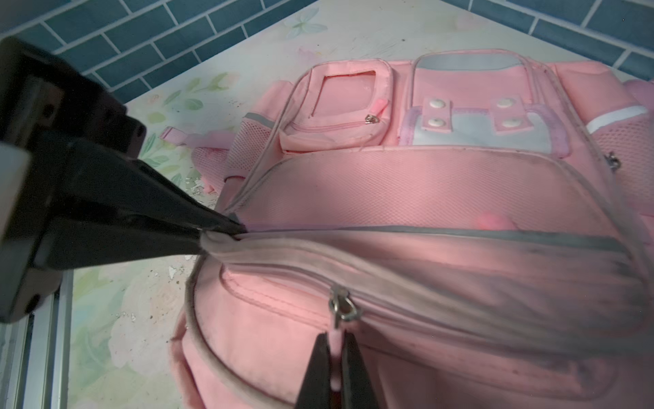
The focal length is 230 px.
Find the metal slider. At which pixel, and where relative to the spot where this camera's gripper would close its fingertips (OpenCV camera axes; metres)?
(341,306), offset (0.005, -0.013, 0.005)

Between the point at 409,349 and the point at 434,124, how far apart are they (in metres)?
0.182

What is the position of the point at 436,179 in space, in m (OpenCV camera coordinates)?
(0.076, -0.023, 0.168)

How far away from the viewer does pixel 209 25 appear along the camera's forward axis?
50.9cm

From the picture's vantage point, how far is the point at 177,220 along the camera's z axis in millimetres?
103

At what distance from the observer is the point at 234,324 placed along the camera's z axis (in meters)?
0.126

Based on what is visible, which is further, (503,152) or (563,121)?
(563,121)

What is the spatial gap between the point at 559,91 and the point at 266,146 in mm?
294

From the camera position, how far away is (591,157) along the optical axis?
0.169 meters

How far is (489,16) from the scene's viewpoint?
1.360ft

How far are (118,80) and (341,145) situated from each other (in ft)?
1.884

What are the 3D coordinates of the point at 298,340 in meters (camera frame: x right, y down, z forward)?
(-0.017, 0.058, 0.114)

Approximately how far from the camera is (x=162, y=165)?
362 mm

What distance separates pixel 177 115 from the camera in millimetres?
419

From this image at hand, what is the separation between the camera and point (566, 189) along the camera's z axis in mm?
148

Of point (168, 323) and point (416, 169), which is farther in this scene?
point (168, 323)

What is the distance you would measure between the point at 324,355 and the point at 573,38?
52.4 cm
